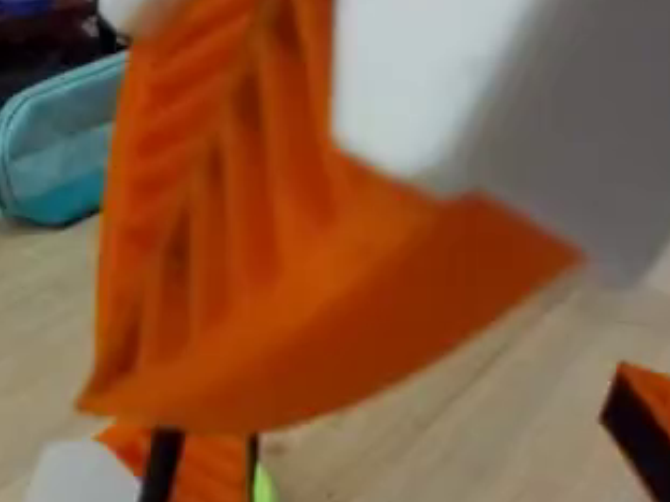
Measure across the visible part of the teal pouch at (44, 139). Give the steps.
Physical size ≈ 11.1 cm
Edges: (30, 222), (56, 75)
Size in pixels = √((56 − 30)² + (222 − 75)²) = 149 px
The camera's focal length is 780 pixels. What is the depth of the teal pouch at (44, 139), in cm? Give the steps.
Depth = focal length × physical size ÷ size in pixels = 780 × 11.1 ÷ 149 = 58.1 cm
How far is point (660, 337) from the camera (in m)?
0.490
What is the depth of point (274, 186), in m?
0.097
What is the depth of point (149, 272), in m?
0.123
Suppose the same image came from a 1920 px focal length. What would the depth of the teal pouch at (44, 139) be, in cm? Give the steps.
Depth = focal length × physical size ÷ size in pixels = 1920 × 11.1 ÷ 149 = 143.0 cm
